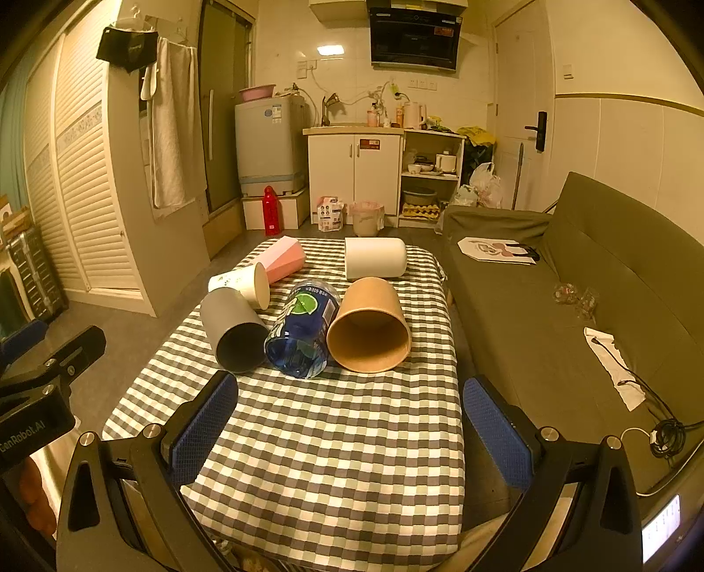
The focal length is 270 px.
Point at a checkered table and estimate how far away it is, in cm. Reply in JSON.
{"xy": [343, 440], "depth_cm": 22.8}
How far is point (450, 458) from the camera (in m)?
0.203
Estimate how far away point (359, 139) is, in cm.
177.2
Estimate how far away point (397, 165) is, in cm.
185.2
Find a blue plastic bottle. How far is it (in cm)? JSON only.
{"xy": [304, 334], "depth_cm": 26.8}
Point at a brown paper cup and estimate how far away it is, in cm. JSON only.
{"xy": [369, 325], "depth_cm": 35.3}
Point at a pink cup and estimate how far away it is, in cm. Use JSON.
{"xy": [286, 260], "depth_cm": 45.0}
